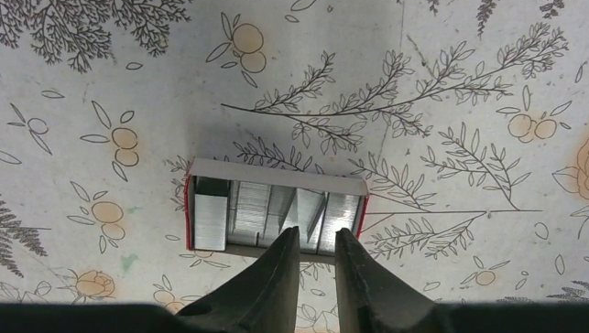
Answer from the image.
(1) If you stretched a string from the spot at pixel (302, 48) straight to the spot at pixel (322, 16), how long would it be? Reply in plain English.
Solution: The segment joining the spot at pixel (302, 48) and the spot at pixel (322, 16) has a length of 0.5 in.
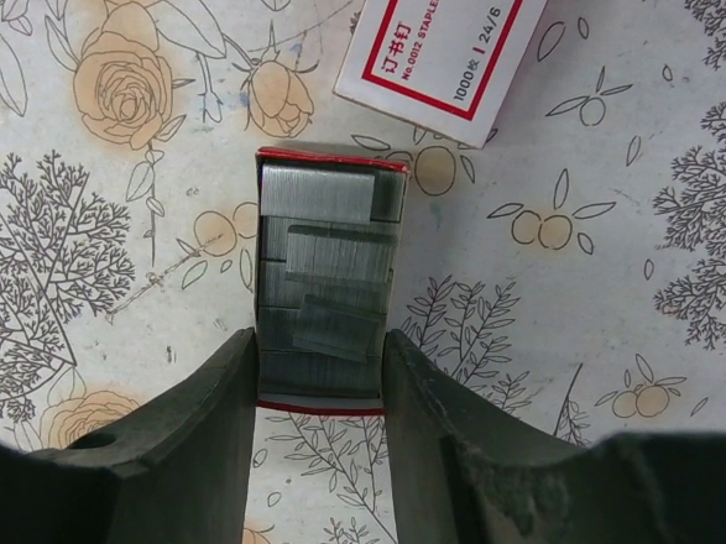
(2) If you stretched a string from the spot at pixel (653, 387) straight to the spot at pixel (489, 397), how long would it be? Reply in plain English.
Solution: The segment joining the spot at pixel (653, 387) and the spot at pixel (489, 397) has a length of 1.9 in.
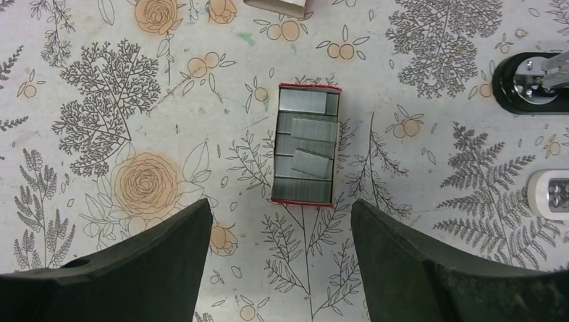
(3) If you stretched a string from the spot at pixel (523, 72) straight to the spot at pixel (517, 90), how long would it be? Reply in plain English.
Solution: The segment joining the spot at pixel (523, 72) and the spot at pixel (517, 90) has a length of 0.4 in.
